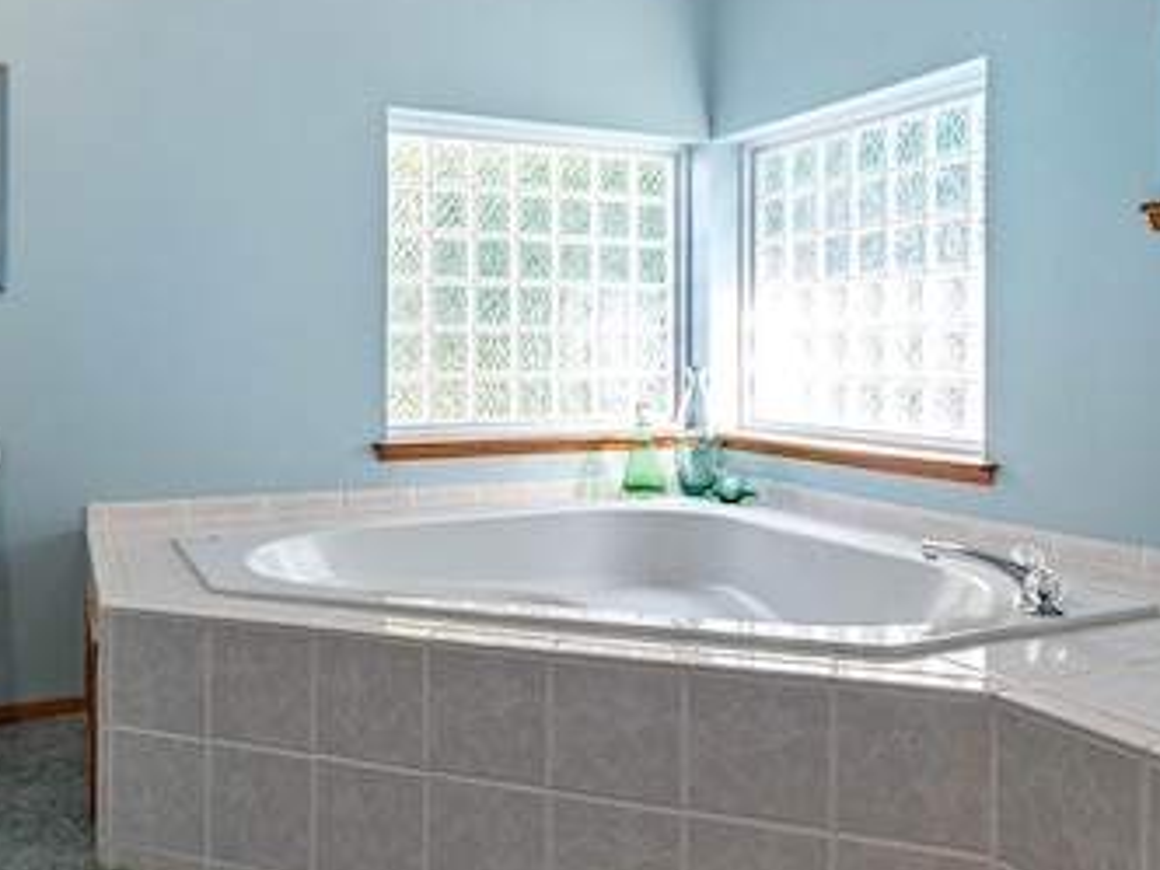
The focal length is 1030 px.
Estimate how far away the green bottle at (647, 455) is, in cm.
318.8
